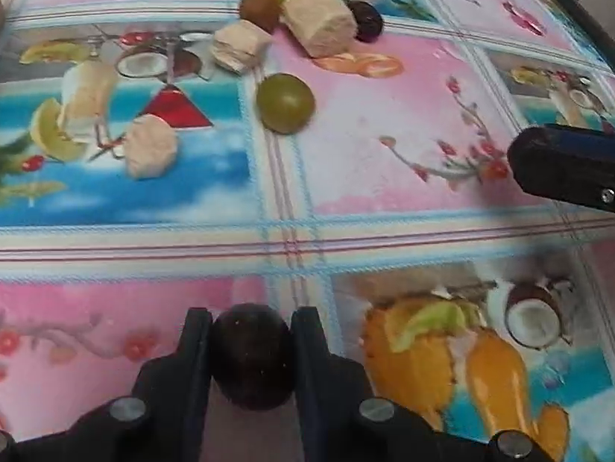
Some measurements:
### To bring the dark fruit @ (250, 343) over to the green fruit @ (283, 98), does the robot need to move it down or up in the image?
up

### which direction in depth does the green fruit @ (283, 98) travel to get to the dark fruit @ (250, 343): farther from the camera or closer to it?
closer

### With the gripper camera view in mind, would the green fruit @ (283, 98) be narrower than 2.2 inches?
Yes

